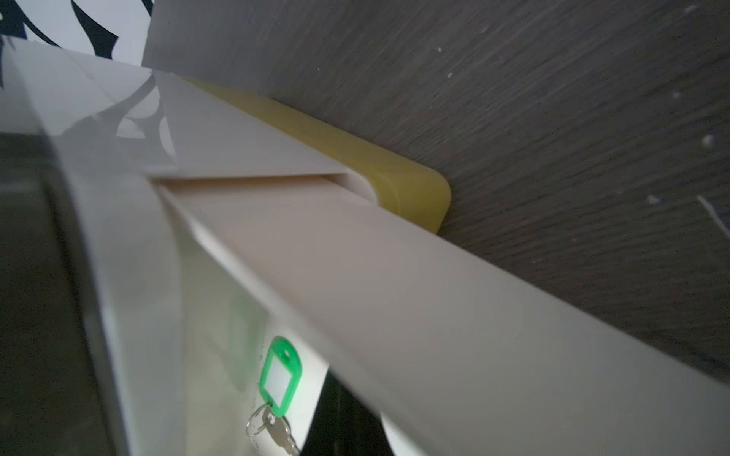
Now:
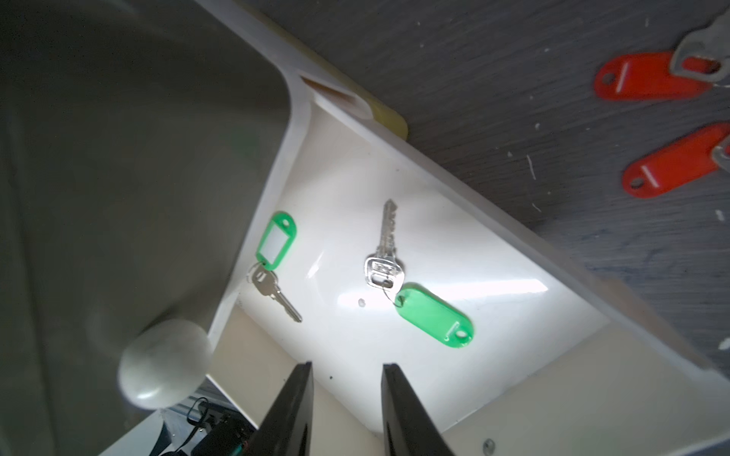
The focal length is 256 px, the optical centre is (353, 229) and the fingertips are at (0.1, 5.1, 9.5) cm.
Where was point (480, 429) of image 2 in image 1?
out of view
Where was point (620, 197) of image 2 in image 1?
out of view
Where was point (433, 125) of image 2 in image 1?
[490, 175]
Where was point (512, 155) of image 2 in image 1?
[659, 201]
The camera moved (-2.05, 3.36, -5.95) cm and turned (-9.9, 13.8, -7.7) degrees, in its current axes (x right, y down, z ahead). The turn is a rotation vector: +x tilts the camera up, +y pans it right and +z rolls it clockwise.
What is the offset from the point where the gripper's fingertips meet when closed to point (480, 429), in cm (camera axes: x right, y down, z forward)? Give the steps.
Match in image 1: out of view, so can't triangulate
Depth by eye ≈ 15.5 cm
Right of the camera ≈ 7.7 cm
Down from the camera ≈ 11.3 cm
Offset = (right, down, depth) − fingertips = (7.7, 11.3, 15.5) − (0.1, 5.1, 9.5) = (7.6, 6.2, 6.0) cm
Between the fingers? no
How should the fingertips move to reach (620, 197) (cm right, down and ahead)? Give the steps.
Match in image 1: out of view, so can't triangulate
Depth by eye ≈ 15.8 cm
Right of the camera = (x − centre x) × depth / focal length = (620 − 353) × 15.8 / 256 = 16.5 cm
Down from the camera = (y − centre y) × depth / focal length = (197 − 229) × 15.8 / 256 = -2.0 cm
Offset = (right, down, depth) − fingertips = (16.5, -2.0, 15.8) − (0.1, 5.1, 9.5) = (16.4, -7.1, 6.3) cm
Between the fingers? no
